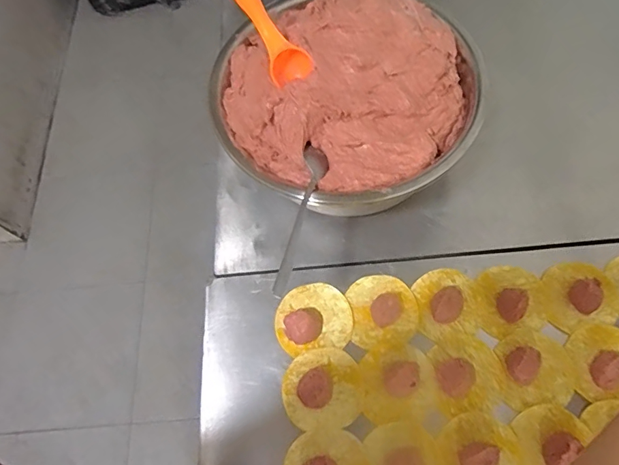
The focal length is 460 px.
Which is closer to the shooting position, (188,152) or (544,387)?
(544,387)

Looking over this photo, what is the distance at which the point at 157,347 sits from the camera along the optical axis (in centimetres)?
137.0

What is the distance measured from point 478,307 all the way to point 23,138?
5.250 feet

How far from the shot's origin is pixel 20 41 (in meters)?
1.759

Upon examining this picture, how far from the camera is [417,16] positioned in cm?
49.6

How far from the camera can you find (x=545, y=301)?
1.589 ft

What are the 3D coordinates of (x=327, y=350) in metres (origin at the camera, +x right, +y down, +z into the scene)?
(0.020, 0.126, 0.488)

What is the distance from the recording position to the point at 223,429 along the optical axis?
47.1 cm

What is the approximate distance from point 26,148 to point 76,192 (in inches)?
9.20

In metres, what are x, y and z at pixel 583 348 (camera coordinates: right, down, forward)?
(0.288, 0.121, 0.462)

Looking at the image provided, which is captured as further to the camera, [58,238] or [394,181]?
[58,238]

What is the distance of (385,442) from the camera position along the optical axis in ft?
1.478

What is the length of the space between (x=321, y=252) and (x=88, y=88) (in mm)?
1558

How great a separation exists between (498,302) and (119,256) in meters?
1.281

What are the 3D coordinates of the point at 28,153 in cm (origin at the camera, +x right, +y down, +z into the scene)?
(-92.4, -26.2, 157.2)

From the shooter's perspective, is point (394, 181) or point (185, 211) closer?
point (394, 181)

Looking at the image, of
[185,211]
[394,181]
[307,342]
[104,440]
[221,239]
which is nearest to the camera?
[394,181]

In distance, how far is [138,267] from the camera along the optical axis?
146.2 cm

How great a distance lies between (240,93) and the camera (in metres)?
0.484

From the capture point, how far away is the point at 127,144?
5.406ft

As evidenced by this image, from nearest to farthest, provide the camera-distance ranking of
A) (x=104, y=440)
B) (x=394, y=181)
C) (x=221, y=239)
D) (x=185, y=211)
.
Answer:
1. (x=394, y=181)
2. (x=221, y=239)
3. (x=104, y=440)
4. (x=185, y=211)

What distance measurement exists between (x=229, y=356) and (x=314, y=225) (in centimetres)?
18.0

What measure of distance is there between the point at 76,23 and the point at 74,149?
1.816 feet
